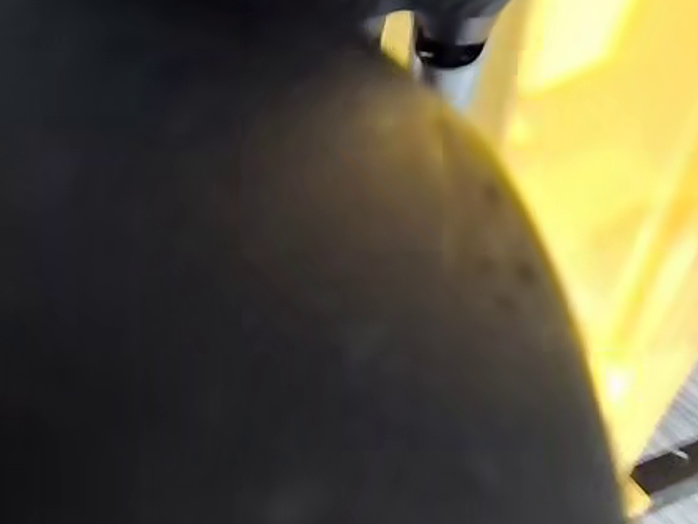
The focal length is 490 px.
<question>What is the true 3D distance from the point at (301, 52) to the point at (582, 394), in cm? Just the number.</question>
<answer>5.3</answer>
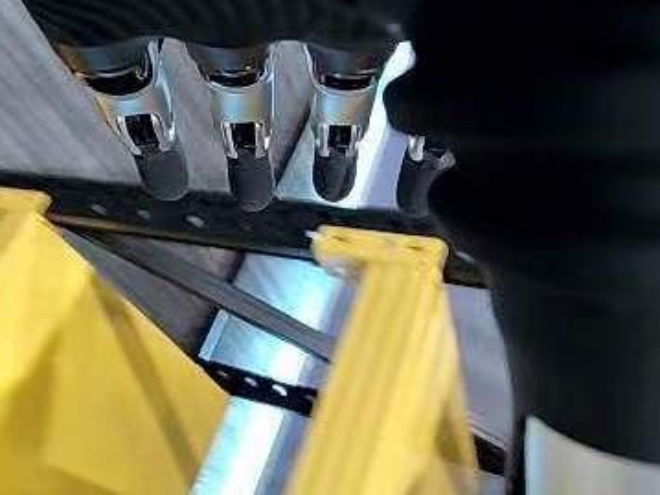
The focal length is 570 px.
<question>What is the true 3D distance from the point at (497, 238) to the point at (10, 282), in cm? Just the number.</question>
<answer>46.5</answer>
